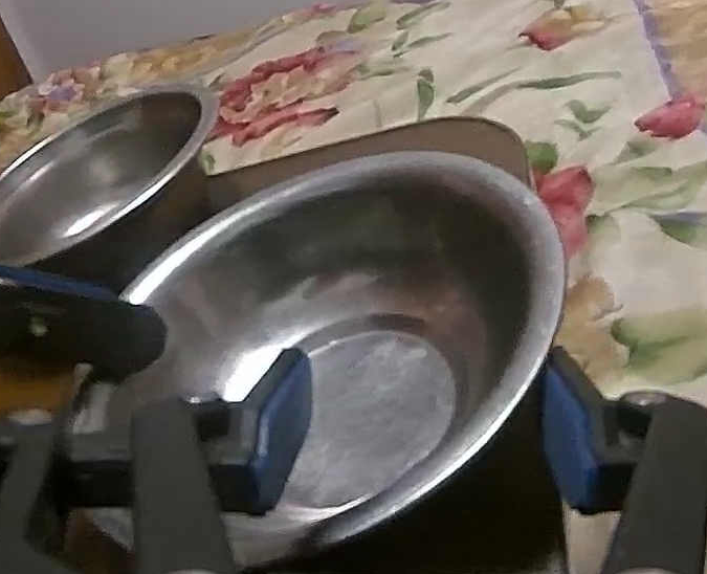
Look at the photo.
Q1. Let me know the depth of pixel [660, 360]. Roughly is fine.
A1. 523 millimeters.

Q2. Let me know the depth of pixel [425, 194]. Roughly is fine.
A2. 184 millimeters.

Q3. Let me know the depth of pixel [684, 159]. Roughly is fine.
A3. 675 millimeters.

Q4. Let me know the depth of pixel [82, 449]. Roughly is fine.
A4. 92 millimeters.

